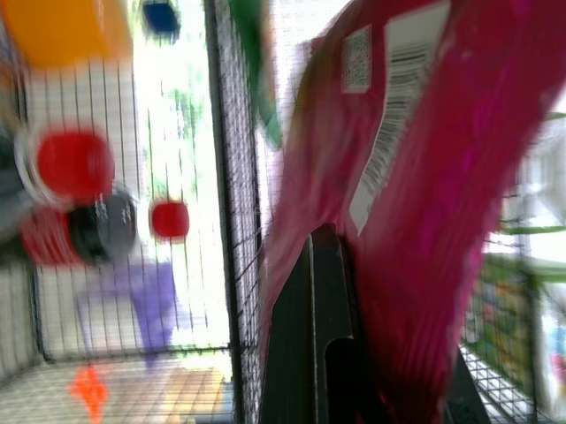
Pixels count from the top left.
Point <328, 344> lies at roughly 60mm from the camera.
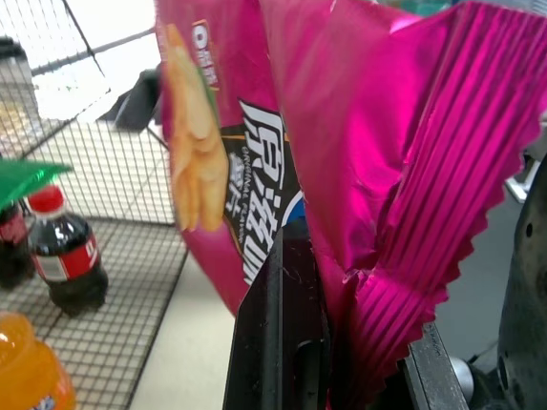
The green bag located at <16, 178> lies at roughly 244mm from the camera.
